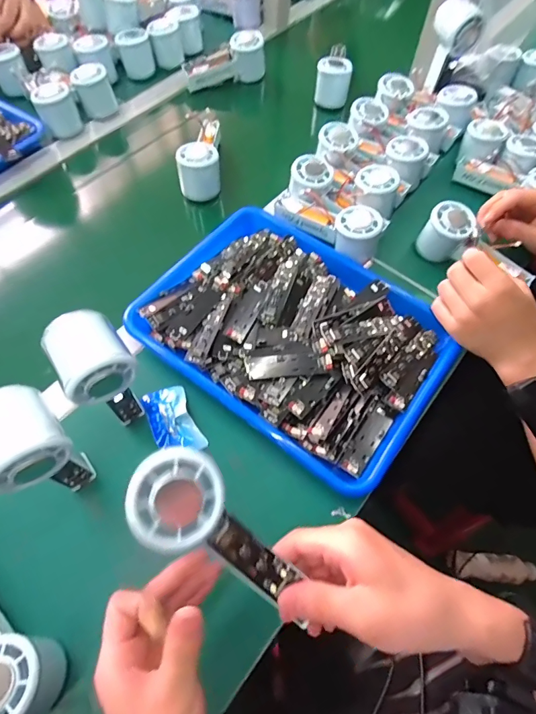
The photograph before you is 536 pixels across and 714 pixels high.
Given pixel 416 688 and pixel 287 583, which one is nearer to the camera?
pixel 287 583

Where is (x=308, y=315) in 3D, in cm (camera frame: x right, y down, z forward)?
(4.8, -4.9, 47.9)

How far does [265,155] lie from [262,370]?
0.92 meters

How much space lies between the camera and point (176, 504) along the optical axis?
9.51 inches

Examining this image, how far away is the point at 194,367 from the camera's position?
44.0cm

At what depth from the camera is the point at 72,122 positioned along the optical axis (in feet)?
2.12

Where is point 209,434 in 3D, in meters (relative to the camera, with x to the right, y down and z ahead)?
(-0.062, 0.083, 0.436)

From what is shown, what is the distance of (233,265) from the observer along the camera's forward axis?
0.52 meters

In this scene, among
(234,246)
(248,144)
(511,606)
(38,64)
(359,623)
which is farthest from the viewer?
(248,144)

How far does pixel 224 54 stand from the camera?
71.4 cm

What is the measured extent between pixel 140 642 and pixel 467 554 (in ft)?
3.39

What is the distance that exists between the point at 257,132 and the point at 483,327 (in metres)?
0.91

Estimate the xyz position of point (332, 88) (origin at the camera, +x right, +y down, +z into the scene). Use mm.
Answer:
(109, -455, 688)

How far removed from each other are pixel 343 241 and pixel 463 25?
15.33 inches

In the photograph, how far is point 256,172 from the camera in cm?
119.1

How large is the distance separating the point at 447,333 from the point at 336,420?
0.17 meters

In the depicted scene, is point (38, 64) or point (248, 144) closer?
point (38, 64)

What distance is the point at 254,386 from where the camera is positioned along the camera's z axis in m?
0.43

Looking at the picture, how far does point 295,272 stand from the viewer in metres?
0.51

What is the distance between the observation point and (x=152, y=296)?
0.48 m

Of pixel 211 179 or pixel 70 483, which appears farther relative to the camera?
pixel 211 179

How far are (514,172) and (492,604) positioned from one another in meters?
0.57

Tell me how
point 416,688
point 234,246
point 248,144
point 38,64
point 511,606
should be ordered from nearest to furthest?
1. point 511,606
2. point 416,688
3. point 234,246
4. point 38,64
5. point 248,144
